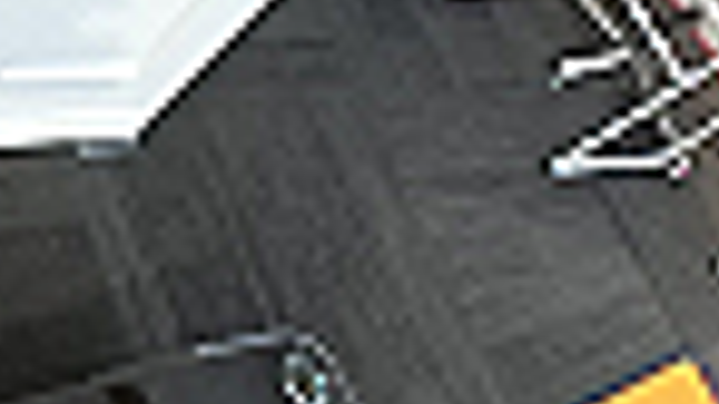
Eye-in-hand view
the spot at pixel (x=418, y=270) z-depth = 5 ft.
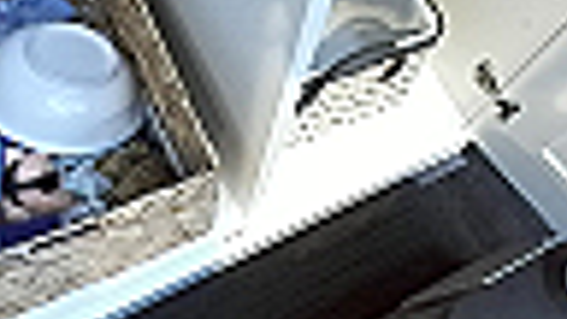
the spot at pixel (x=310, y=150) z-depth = 3 ft.
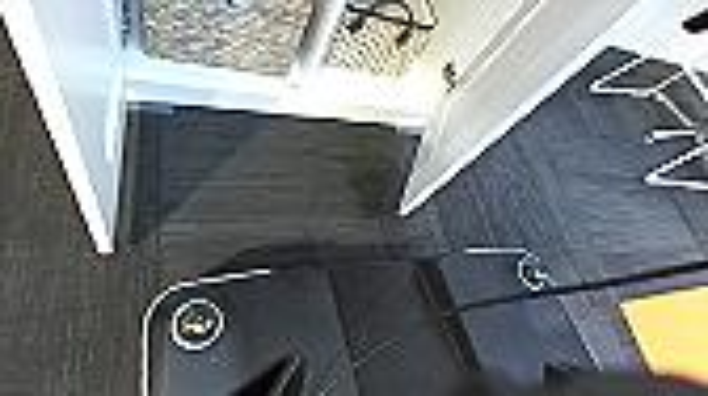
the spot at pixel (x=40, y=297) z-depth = 2 ft.
